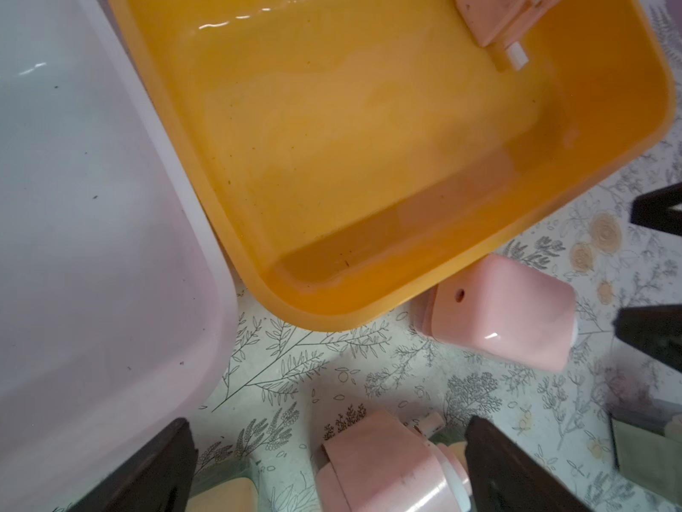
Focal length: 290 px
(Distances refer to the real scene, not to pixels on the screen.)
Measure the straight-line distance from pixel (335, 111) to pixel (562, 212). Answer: It's about 22.6 centimeters.
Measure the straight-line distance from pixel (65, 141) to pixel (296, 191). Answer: It's about 15.4 centimeters.
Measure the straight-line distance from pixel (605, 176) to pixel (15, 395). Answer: It's about 39.3 centimeters.
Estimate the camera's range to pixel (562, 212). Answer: About 27.2 centimeters.
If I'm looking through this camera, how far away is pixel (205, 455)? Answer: Estimated at 18.1 centimeters.
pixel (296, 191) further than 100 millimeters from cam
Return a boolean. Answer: True
